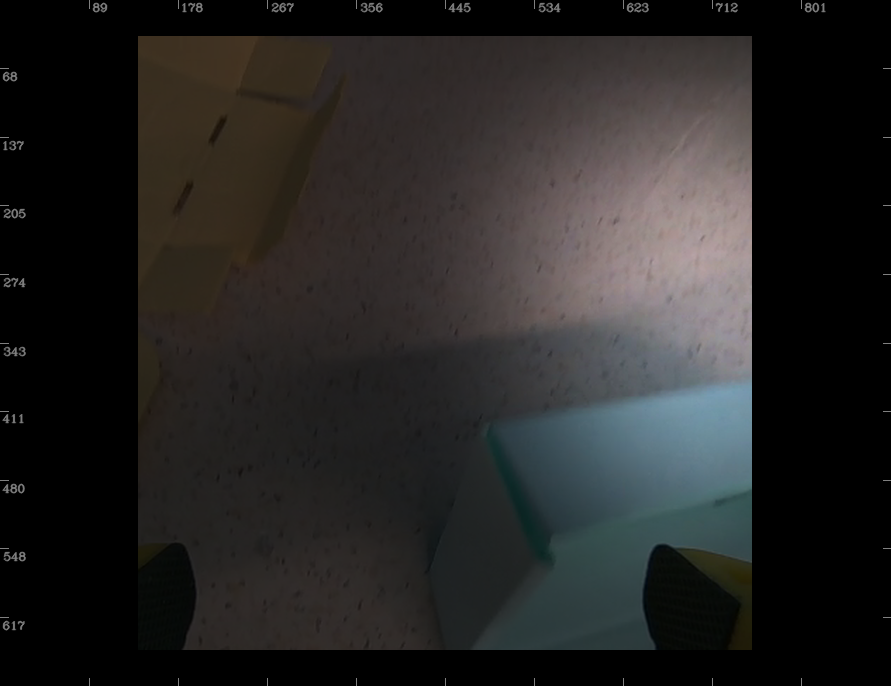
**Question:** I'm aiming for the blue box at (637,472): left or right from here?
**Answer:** Right

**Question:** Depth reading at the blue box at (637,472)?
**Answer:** ~148 mm

